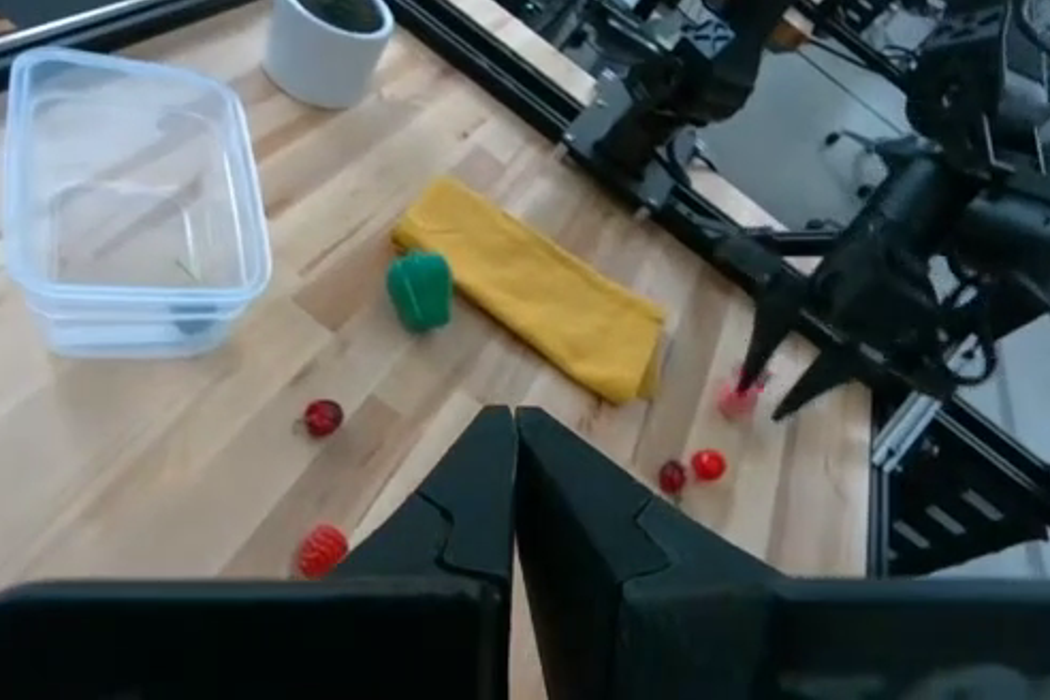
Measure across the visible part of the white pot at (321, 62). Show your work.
Real span ≈ 8.9 cm
Edge pixels: (271, 18), (375, 63)
Span in the image = √((375 - 271)² + (63 - 18)²) = 113 px
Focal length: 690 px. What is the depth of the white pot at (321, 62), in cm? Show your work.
Distance = focal length × real span / span in the image = 690 × 8.9 / 113 = 54.3 cm
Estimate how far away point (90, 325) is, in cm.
34.6
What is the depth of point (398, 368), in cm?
47.2
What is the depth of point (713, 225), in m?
0.729
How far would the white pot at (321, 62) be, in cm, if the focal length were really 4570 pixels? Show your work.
Distance = focal length × real span / span in the image = 4570 × 8.9 / 113 = 359.9 cm
